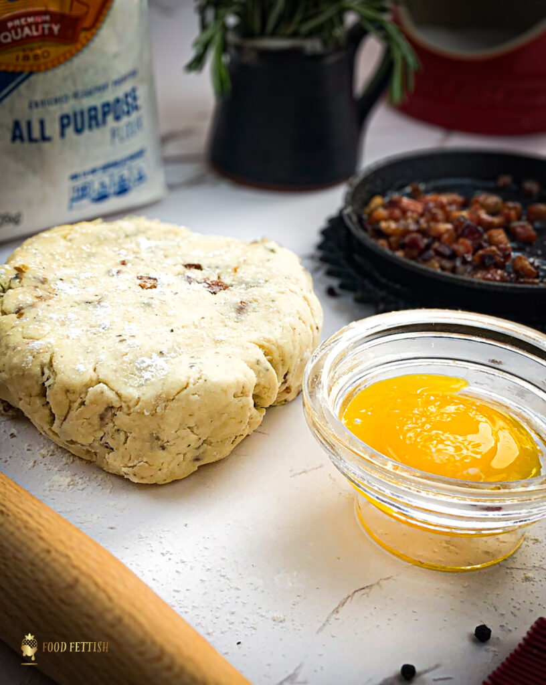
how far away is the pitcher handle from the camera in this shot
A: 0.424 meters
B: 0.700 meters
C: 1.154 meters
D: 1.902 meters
B
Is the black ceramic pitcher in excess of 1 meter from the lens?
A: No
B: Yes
A
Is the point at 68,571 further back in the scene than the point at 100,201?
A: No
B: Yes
A
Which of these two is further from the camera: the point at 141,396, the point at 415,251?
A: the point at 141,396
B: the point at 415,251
B
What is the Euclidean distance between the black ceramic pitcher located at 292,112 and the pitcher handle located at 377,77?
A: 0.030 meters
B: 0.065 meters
B
